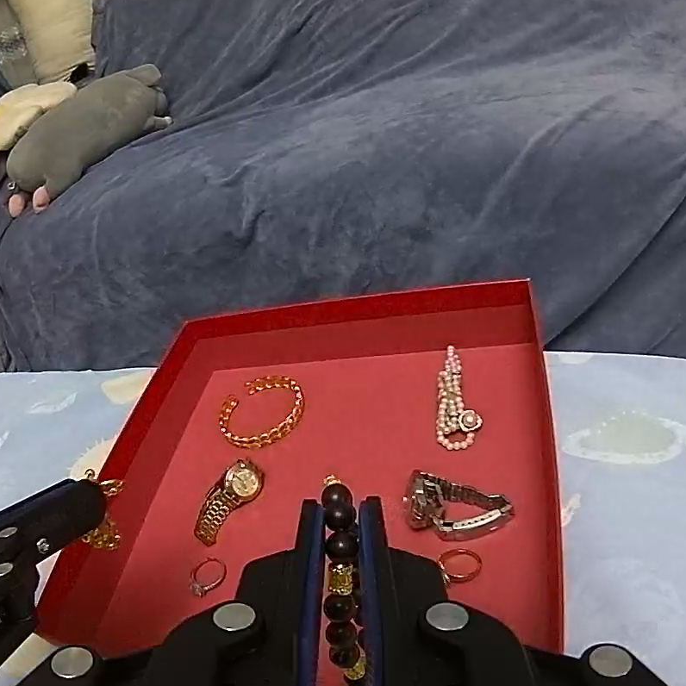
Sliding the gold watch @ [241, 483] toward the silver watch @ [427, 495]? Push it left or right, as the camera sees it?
right

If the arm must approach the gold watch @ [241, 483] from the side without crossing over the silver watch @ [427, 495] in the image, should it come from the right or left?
left

